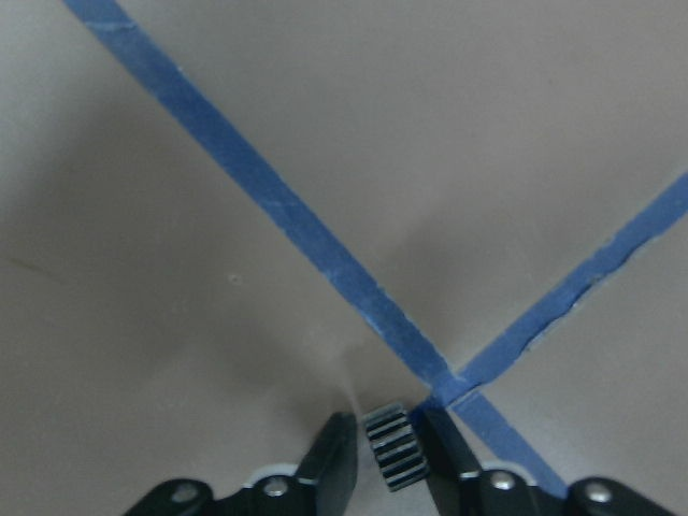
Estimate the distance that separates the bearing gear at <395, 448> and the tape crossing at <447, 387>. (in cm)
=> 2.5 cm
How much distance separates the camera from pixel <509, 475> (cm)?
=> 10.7 cm
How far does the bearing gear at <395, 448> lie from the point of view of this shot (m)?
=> 0.140 m
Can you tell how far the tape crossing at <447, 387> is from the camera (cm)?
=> 15.1 cm
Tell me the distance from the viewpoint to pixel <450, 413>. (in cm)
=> 15.2 cm
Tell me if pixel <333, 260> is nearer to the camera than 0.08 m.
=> nope
